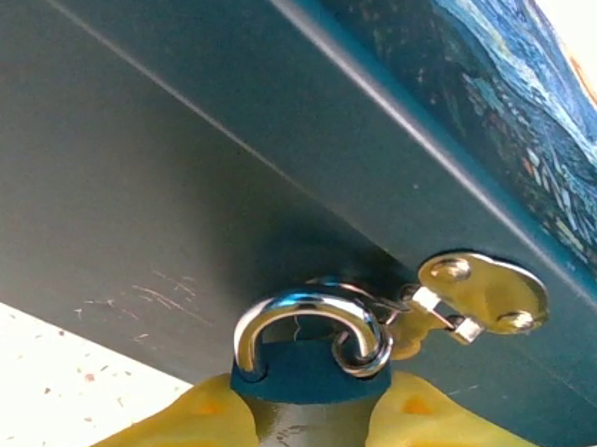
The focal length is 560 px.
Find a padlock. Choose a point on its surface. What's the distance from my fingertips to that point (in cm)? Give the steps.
Where the fingertips would meet: pixel (313, 414), depth ≈ 9.3 cm
Padlock: pixel (310, 393), depth ≈ 8.2 cm
Forward = object depth − fingertip depth = 8.2 − 9.3 = -1.1 cm
Right of the fingertips ≈ -0.1 cm
Down from the fingertips ≈ -0.7 cm
Distance = √(forward² + right² + down²) = √((-1.1)² + (-0.1)² + (-0.7)²) = 1.3 cm
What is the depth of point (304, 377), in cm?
8.4
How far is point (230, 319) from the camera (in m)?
0.10
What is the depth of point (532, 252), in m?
0.07
